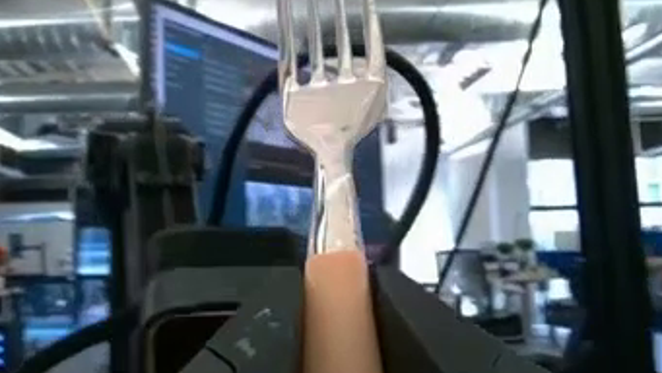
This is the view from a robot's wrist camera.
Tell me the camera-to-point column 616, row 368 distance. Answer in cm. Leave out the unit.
45.0
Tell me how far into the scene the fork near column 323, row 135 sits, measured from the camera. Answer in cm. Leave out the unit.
12.8
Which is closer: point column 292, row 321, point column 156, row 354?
point column 292, row 321
